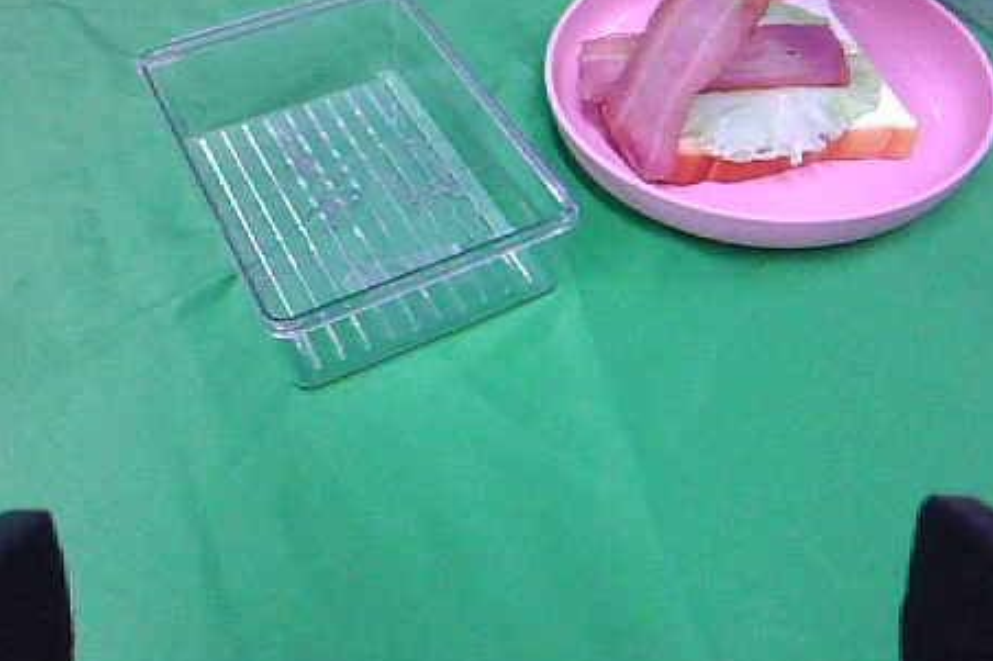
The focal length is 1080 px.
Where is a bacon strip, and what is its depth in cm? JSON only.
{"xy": [715, 3], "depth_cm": 45.5}
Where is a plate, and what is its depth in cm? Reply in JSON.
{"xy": [835, 200], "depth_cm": 49.5}
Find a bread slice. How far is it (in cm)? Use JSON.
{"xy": [743, 135], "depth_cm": 49.6}
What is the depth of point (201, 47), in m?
0.516
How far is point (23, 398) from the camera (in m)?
0.441
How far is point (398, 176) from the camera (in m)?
0.519
